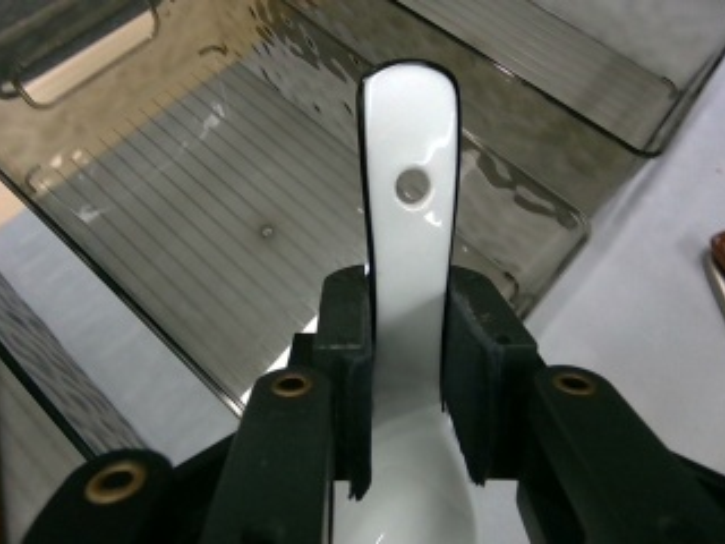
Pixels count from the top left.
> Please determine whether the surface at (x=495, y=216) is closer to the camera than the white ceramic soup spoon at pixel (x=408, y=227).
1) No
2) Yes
1
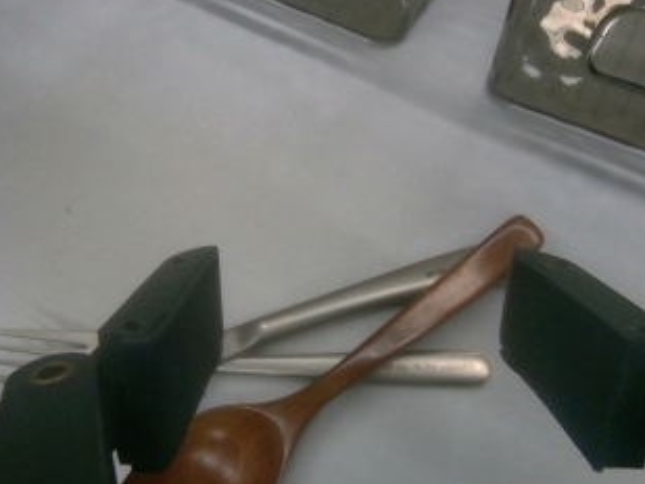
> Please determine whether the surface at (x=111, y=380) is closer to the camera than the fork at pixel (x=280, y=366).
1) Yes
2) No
1
